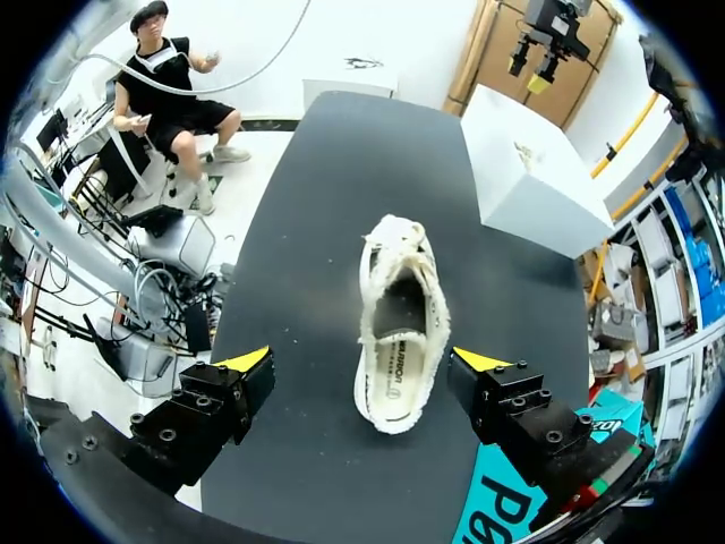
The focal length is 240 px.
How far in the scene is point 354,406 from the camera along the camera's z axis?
25.2 cm

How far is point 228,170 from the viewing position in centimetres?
132.8

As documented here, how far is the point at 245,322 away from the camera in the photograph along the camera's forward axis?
0.277 metres

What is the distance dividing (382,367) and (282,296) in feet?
0.504

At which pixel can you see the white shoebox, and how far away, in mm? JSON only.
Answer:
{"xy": [531, 183], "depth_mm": 273}

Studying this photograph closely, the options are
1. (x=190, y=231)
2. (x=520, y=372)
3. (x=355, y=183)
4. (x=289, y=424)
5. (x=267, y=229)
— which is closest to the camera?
(x=520, y=372)

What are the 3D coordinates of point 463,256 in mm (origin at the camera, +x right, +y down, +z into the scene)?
(160, -19, 356)

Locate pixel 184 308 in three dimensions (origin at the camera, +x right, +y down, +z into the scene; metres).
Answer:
(-0.785, 0.177, 0.827)

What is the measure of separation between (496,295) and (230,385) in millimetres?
373

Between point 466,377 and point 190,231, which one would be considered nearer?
point 466,377

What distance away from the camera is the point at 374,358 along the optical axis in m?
0.213

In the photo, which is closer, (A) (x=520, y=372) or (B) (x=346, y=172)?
(A) (x=520, y=372)

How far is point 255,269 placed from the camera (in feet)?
1.010

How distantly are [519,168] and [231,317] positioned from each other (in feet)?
1.498

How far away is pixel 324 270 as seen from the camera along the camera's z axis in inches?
12.58

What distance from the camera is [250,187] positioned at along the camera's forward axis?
126.6 cm

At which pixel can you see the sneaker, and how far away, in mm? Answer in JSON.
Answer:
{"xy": [400, 328], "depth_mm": 231}

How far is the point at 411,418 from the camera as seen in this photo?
212 mm

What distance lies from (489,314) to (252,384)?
1.111 ft
